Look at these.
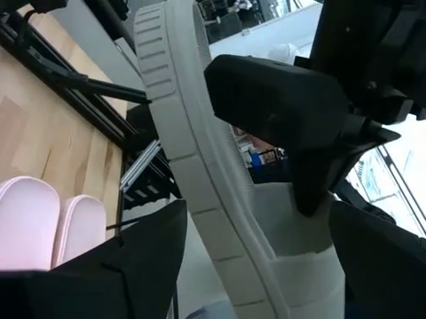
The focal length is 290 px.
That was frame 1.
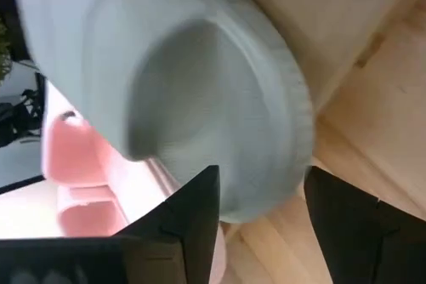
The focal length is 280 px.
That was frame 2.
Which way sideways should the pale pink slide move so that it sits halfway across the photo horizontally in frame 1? right
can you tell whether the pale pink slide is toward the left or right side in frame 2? left
